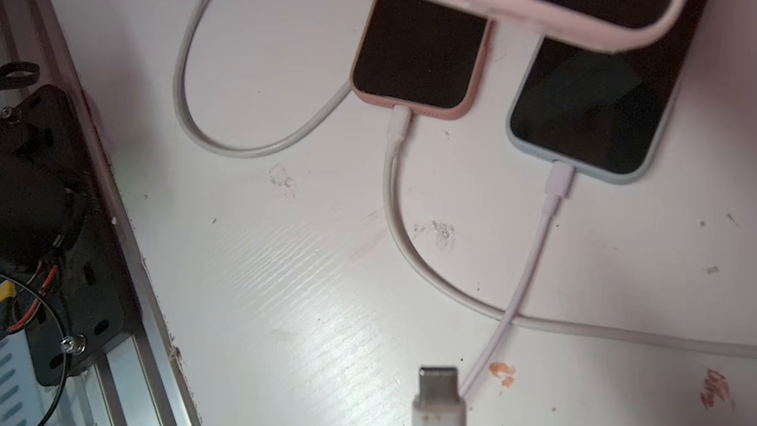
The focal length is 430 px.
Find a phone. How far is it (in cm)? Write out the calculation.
Location: (419, 61)
Edge pixels: (362, 39), (479, 76)
Size in pixels = √((479 - 362)² + (76 - 39)²) = 123 px
Physical size ≈ 7.4 cm
Distance = focal length × physical size / size in pixels = 430 × 7.4 / 123 = 25.9 cm
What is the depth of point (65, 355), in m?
0.254
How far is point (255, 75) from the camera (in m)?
0.285
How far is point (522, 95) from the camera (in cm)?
22.9
